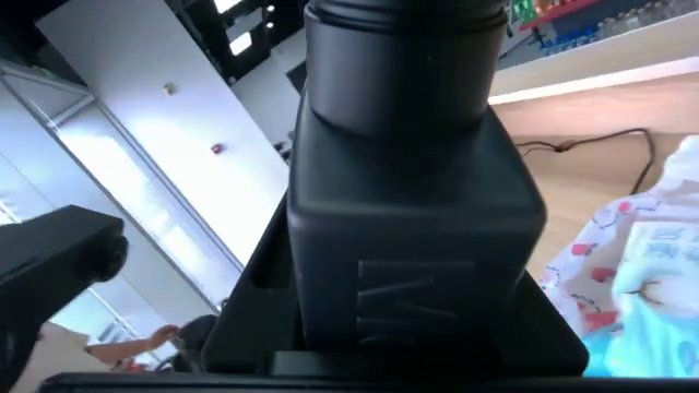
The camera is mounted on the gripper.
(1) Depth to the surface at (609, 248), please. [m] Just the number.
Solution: 0.346
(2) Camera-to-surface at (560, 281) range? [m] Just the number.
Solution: 0.367
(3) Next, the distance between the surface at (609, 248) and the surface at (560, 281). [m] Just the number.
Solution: 0.056
